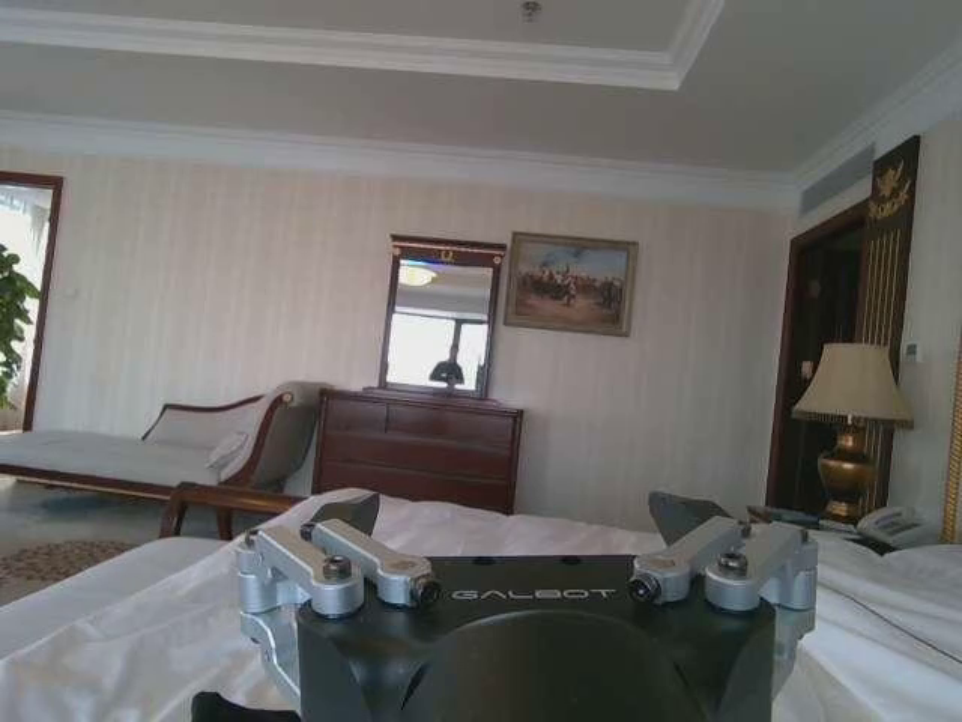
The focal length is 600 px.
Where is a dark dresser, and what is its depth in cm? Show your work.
Position in the image: (396, 444)
Edge pixels: (317, 438), (518, 458)
Span in the image = sqrt((518 - 317)^2 + (458 - 438)^2) = 202 px
Actual span: about 111.8 cm
Distance = focal length * actual span / span in the image = 600 * 111.8 / 202 = 332.1 cm
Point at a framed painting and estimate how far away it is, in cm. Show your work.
Position in the image: (568, 285)
Edge pixels: (509, 278), (633, 289)
Span in the image = sqrt((633 - 509)^2 + (289 - 278)^2) = 124 px
Actual span: about 76.9 cm
Distance = focal length * actual span / span in the image = 600 * 76.9 / 124 = 372.1 cm
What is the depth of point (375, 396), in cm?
329.0
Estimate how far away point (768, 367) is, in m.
3.593
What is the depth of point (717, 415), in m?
3.601
